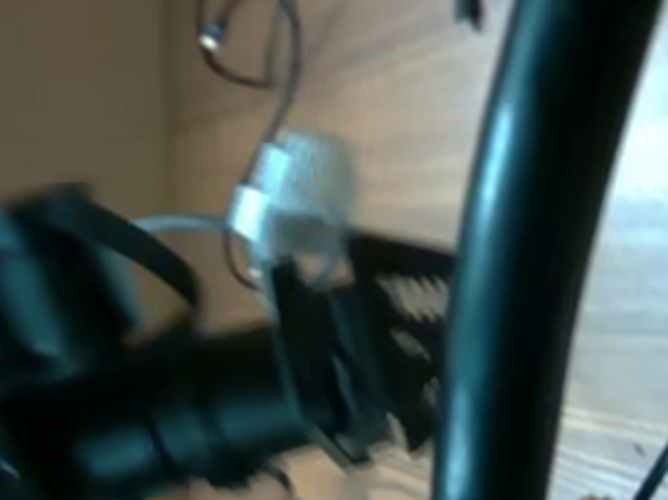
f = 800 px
Which of point column 245, row 380 and point column 329, row 198 is at the front, depth-wise?
point column 245, row 380

Estimate how far from the lens point column 129, row 353 is.
31 cm

Depth reading at point column 366, row 94?
67 cm

Who's farther from the camera here, point column 122, row 355 or point column 464, row 20?
point column 464, row 20

What's the distance to point column 457, row 215 from the camera position?
59 cm

Distance of point column 122, row 355 relative to point column 457, row 215?
33 cm

Checking: how far is point column 329, row 198 from point column 366, row 94?
34 cm

How far is it from point column 245, row 380 over to point column 464, row 20?
37 cm

